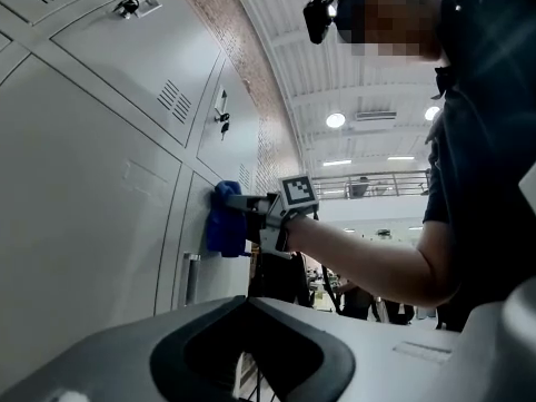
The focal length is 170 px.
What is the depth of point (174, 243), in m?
0.247
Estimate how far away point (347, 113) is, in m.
3.922
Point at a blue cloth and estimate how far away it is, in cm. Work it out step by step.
Pixel: (227, 226)
Endpoints: (224, 180), (227, 256)
Span in the image = sqrt((227 - 224)^2 + (256 - 180)^2) = 76 px
True span ≈ 16.0 cm
Depth = focal length * true span / span in the image = 170 * 16.0 / 76 = 35.8 cm
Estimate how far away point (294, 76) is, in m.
3.340
